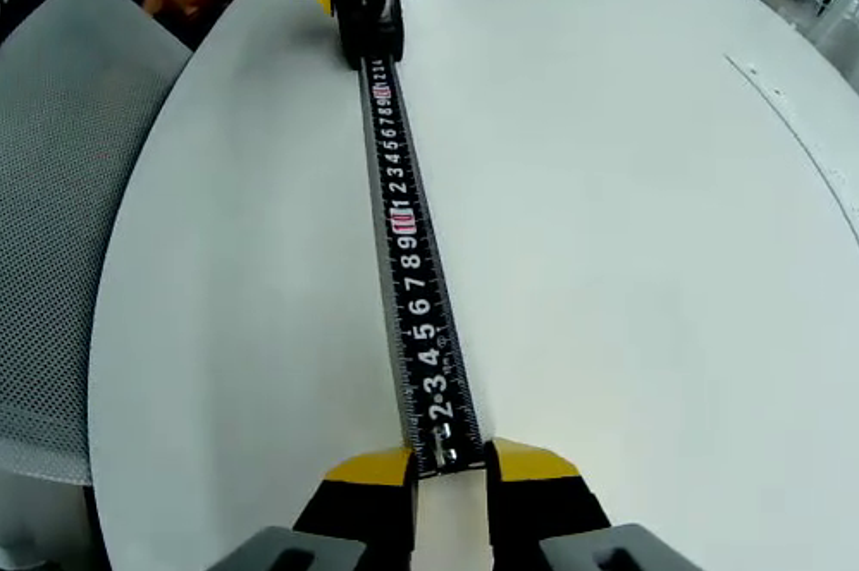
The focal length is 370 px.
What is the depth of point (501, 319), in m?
0.149
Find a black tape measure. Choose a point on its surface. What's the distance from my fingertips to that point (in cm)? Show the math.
Where the fingertips would meet: pixel (451, 441), depth ≈ 12.5 cm
Black tape measure: pixel (429, 368), depth ≈ 13.0 cm
Forward = object depth − fingertip depth = 13.0 − 12.5 = 0.5 cm
Right of the fingertips ≈ -0.8 cm
Down from the fingertips ≈ -2.8 cm
Distance = √(forward² + right² + down²) = √(0.5² + (-0.8)² + (-2.8)²) = 3.0 cm
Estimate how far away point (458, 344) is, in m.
0.136
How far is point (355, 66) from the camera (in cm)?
22.3
